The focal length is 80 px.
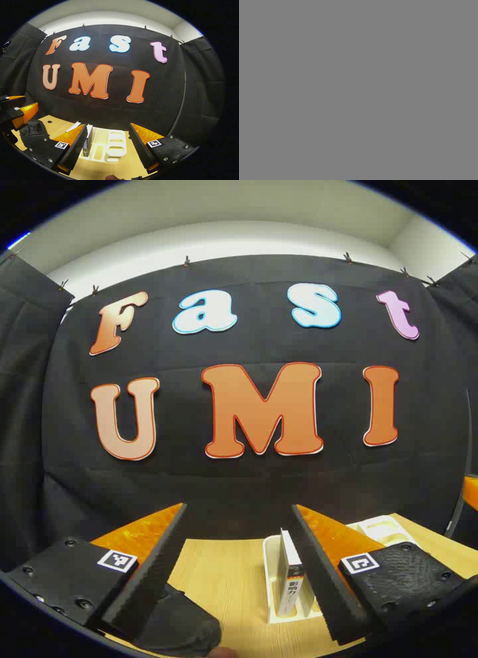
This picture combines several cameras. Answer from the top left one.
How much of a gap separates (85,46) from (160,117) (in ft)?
3.856

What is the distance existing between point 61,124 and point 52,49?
3.303 ft

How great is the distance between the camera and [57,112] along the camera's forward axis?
0.675m

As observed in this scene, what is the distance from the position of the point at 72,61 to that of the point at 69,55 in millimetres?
89

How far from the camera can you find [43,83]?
0.611 metres

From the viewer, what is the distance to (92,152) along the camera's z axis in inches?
14.98

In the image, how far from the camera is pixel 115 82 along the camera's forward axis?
2.297 ft

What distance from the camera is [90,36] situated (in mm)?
642

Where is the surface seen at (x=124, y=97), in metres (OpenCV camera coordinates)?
(0.043, 0.075, 0.726)

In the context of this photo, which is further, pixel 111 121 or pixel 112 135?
pixel 111 121

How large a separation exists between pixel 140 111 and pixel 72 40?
112.9 centimetres

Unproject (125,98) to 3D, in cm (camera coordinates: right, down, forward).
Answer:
(5.9, 8.6, 72.9)

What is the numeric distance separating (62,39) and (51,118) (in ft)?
3.673

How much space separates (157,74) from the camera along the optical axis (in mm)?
744

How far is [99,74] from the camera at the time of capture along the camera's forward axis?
0.674 metres

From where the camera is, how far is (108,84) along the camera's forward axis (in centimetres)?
69.5

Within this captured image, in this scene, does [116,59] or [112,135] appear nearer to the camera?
[112,135]

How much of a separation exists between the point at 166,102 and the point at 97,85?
30.36 inches

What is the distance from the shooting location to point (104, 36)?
0.662 meters

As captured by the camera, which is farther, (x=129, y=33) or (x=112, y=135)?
(x=129, y=33)

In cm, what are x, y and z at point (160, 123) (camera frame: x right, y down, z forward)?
(51.7, 44.0, 81.0)
